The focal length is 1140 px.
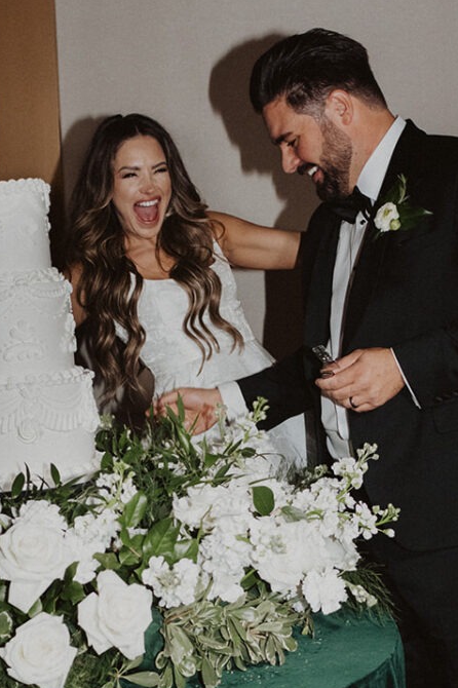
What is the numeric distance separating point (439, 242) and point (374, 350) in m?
0.30

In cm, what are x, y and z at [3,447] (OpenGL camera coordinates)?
(-46, -21, -227)

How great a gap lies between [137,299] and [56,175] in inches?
56.1

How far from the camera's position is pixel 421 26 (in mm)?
4998

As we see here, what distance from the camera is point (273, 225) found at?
4956mm

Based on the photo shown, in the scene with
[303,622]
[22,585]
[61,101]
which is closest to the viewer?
[22,585]

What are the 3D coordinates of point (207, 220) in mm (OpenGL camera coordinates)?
(-73, 407, -3856)

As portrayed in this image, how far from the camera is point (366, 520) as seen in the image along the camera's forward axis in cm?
201

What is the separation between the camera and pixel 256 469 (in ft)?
7.26

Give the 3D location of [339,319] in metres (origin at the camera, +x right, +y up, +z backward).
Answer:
(0.27, 0.06, -2.84)

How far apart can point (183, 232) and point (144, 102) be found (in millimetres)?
1359

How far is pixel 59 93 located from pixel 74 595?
3457 mm

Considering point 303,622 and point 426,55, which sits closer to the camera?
point 303,622

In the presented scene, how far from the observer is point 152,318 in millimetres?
3692

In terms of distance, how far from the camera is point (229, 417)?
286cm

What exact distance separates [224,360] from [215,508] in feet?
5.98

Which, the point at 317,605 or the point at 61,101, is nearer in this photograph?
the point at 317,605

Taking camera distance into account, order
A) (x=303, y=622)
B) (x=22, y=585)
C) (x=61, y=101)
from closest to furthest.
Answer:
1. (x=22, y=585)
2. (x=303, y=622)
3. (x=61, y=101)

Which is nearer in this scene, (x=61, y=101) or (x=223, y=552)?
(x=223, y=552)

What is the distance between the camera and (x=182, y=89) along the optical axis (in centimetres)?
492

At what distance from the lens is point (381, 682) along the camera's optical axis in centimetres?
203

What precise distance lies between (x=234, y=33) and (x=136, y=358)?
1.84 meters

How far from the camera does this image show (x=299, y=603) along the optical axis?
2.05 m
